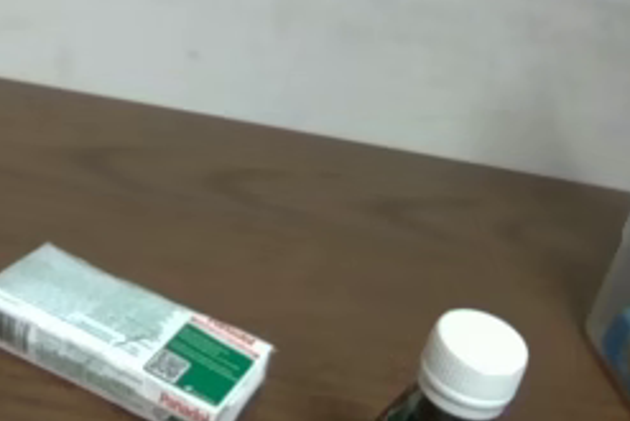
<question>How wide must the gripper open to fit around the white cap at pixel (473, 361)?
1: 2.9 cm
2: 4.7 cm</question>
<answer>1</answer>
<question>Is the box at pixel (167, 361) farther from the camera than the white cap at pixel (473, 361), or is it the other way around?
1: the white cap
2: the box</question>
<answer>2</answer>
<question>how far away is the white cap at pixel (473, 361) from the box at pixel (167, 361)
1: 14.0 cm
2: 8.5 cm
3: 5.2 cm
4: 3.2 cm</question>
<answer>1</answer>
